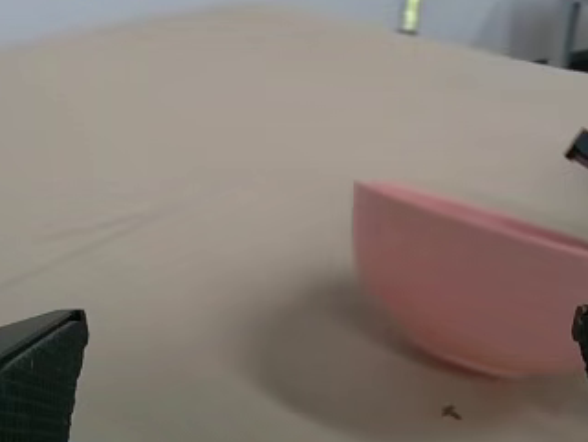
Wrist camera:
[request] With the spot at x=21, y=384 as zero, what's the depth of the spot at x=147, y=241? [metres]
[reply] 0.323 m
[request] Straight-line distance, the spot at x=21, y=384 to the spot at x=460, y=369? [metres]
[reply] 0.254 m
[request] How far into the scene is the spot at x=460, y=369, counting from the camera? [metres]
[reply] 0.306 m
